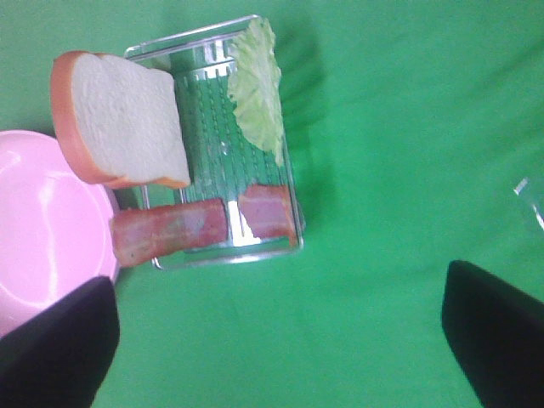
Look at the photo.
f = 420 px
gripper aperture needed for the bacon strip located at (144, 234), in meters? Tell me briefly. Probably around 0.043 m.
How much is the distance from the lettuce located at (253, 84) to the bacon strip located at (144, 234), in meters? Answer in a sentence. I'd say 0.158 m.
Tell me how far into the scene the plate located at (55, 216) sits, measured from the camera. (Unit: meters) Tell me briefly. 0.434 m from the camera.
